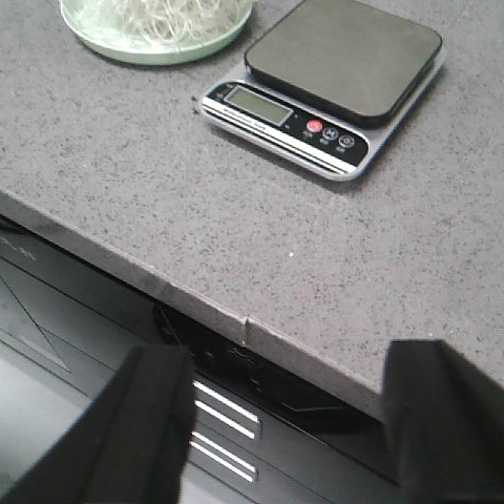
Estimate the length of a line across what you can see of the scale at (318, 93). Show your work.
Physical size ≈ 14.2 cm
Edge pixels: (265, 33), (394, 129)
Size in the image = √((394 − 265)² + (129 − 33)²) = 161 px
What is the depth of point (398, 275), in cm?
35.7
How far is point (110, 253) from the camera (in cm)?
36.1
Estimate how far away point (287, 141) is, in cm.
39.8
